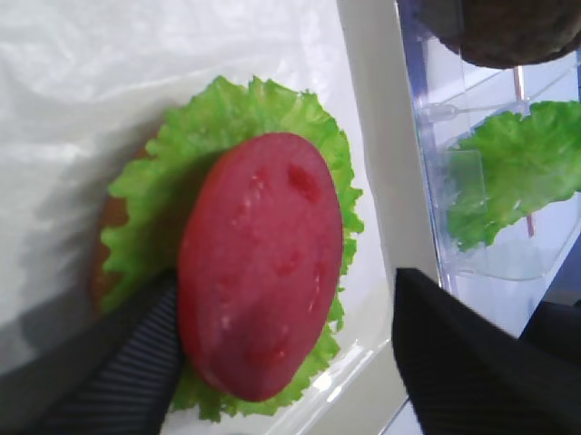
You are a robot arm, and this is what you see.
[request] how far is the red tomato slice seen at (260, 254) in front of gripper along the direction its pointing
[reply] 0.013 m
